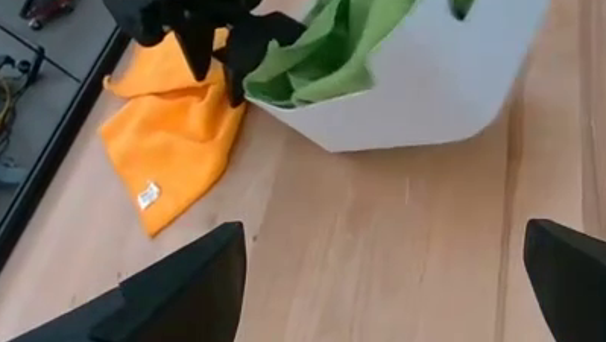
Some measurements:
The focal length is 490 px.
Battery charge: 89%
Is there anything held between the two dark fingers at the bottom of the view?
No, nothing

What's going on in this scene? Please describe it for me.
A wrist or gripper camera looks down at a light wooden surface with an orange cloth lying on it. Near the top, a white container is tilted with green fabric inside, and a dark object that may be another gripper is beside the fabric. The dark tips of the camera's own gripper show at the lower edges, and a grey area with some clutter is visible at the left.

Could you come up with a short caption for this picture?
Colorful cloths on a wooden table

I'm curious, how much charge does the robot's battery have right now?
The battery charge is at 89%.

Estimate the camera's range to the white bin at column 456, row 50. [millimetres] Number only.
258

